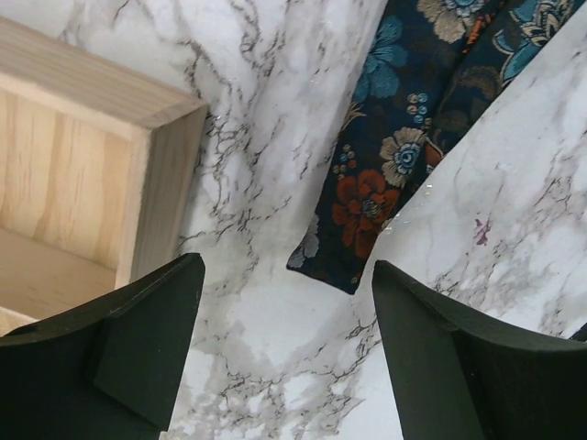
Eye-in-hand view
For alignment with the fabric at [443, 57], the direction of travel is right.
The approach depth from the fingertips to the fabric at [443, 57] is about 38 millimeters.
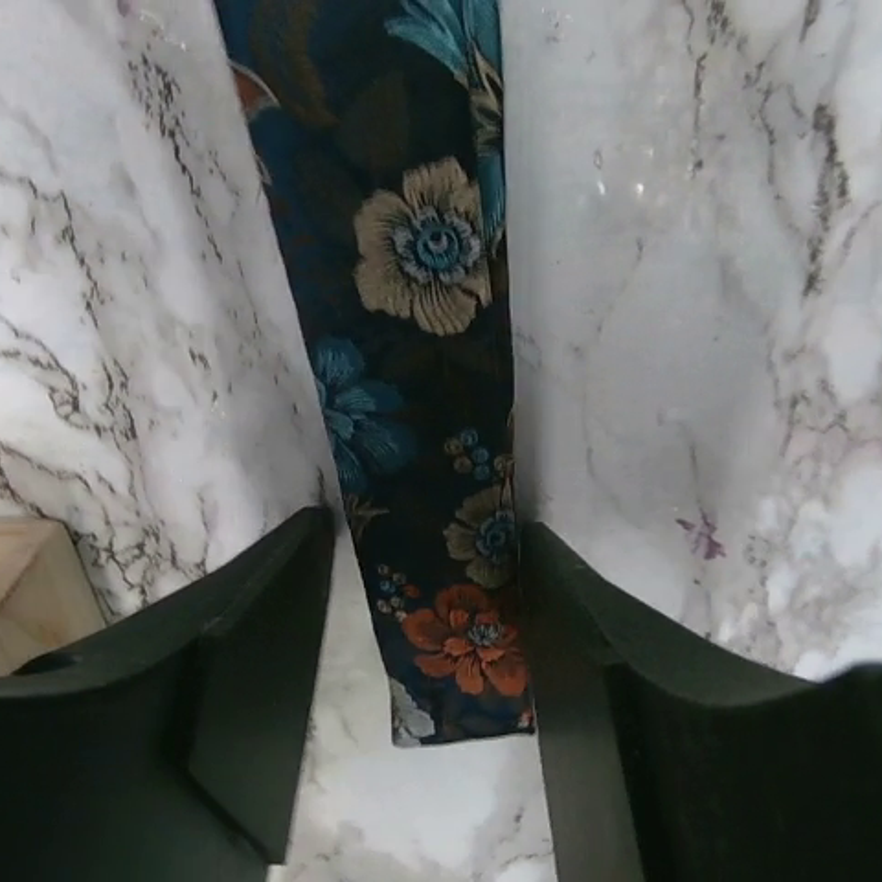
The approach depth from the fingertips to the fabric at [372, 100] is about 16 millimeters.
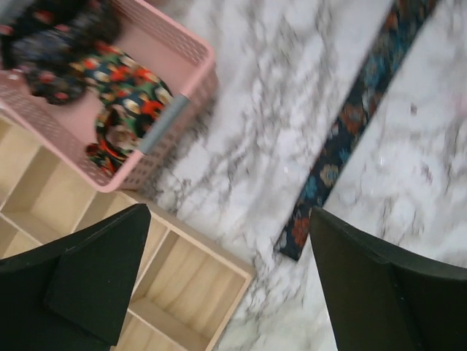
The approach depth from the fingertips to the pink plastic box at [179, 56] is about 319 millimeters.
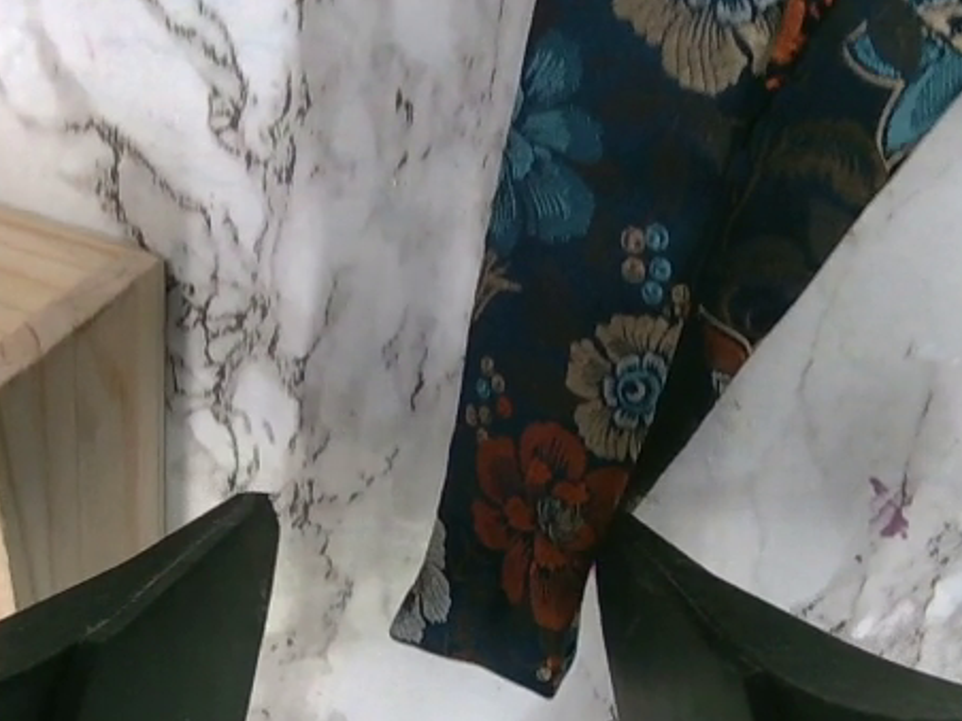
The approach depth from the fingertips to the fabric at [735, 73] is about 14 millimeters.
